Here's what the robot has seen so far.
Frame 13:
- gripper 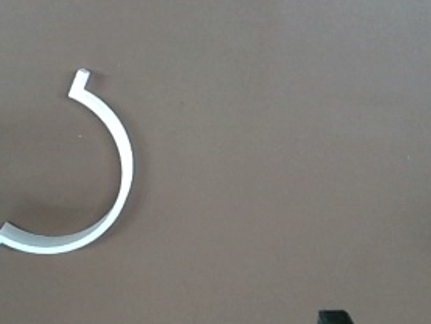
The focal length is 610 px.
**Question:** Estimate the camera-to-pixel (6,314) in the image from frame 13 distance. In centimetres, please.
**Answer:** 58.8

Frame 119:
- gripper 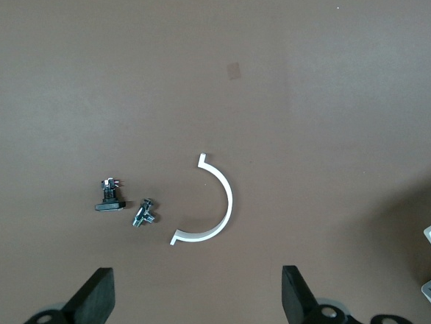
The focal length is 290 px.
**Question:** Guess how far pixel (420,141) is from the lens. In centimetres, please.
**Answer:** 52.1

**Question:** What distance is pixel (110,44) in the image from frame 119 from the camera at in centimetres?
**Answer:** 54.0

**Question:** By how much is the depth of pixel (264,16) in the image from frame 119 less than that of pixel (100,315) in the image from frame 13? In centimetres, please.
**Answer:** 7.9

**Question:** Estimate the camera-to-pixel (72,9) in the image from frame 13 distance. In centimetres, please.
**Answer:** 52.5

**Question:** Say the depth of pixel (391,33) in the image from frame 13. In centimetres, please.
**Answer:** 54.0

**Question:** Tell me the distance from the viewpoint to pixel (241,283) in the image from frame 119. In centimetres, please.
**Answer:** 58.1

